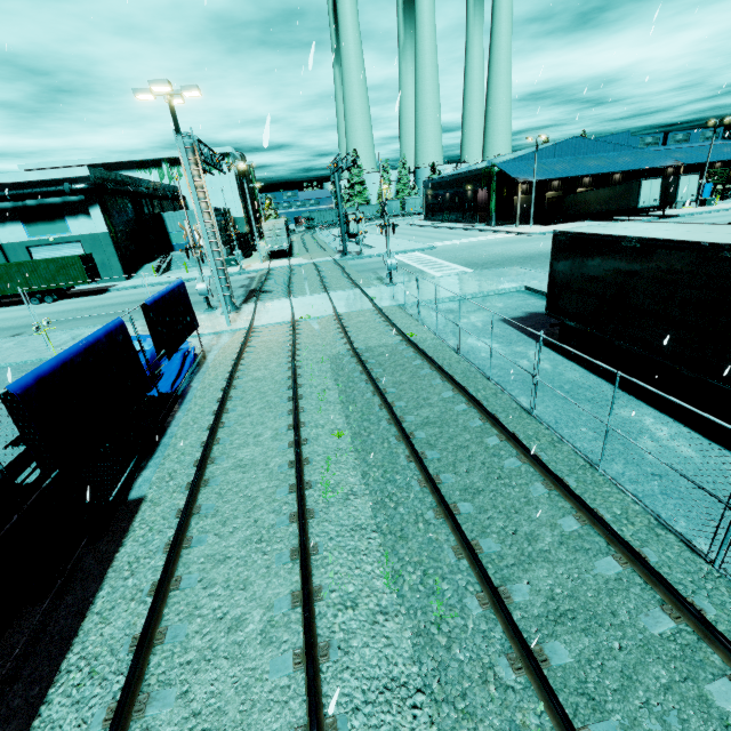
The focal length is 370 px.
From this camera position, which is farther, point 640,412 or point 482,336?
point 482,336

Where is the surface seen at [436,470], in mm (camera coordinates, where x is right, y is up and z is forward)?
(1421, -2081, 7277)

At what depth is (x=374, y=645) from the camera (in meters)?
4.54

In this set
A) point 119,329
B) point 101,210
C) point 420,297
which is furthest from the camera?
point 101,210

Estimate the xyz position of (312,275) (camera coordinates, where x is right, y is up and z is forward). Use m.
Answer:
(-4.50, 7.59, 30.94)

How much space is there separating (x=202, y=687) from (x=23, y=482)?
7.39 metres

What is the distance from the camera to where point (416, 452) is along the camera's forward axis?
7461mm

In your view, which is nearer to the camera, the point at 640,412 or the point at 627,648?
the point at 627,648

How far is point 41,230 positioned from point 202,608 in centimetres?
4604

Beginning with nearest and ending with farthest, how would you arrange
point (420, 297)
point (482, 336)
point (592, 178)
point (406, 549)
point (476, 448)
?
1. point (406, 549)
2. point (476, 448)
3. point (482, 336)
4. point (420, 297)
5. point (592, 178)

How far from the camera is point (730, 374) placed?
7.34 meters

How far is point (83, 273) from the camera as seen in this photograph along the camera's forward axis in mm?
31703

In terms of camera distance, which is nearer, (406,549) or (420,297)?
(406,549)

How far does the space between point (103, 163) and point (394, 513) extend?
7623 centimetres

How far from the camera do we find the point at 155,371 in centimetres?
1414

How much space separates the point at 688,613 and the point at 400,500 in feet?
13.1

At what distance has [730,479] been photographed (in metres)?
6.92

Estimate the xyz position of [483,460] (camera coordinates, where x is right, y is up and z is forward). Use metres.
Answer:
(2.39, -1.93, 7.39)

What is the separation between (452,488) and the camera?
22.2 feet

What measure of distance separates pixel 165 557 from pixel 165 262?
45426 millimetres

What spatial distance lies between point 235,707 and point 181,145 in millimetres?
18286

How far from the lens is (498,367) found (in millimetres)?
11508

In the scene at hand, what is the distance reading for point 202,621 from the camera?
4.98 m
